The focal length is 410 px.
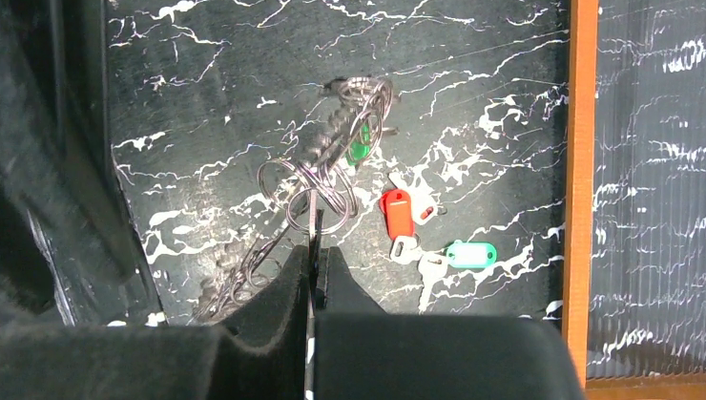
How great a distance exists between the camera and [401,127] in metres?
0.362

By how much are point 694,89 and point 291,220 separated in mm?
396

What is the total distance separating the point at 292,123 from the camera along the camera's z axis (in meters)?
0.349

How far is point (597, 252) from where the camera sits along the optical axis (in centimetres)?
39.2

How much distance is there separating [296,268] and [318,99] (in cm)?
25.9

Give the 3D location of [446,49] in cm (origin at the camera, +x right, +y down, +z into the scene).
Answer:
(8.1, -13.1, 36.5)

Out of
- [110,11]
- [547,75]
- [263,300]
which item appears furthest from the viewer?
[547,75]

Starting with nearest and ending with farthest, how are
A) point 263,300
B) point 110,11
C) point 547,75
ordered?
point 263,300, point 110,11, point 547,75

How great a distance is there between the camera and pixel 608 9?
0.384 meters

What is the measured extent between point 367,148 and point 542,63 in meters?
0.177

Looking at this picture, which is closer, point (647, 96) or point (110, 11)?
point (110, 11)

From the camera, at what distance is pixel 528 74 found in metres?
0.376

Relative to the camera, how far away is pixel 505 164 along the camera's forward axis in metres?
0.377

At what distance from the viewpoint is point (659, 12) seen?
0.391 meters

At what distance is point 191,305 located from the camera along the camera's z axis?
34.3cm

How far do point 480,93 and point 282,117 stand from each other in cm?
17.5

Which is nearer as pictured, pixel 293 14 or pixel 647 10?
pixel 293 14

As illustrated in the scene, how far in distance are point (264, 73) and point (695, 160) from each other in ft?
1.344

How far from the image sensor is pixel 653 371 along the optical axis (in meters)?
0.406

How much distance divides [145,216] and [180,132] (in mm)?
75

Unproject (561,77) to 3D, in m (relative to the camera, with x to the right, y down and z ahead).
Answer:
(0.189, -0.111, 0.381)

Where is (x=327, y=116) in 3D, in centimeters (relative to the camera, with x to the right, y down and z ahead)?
(-2.2, -7.0, 35.3)
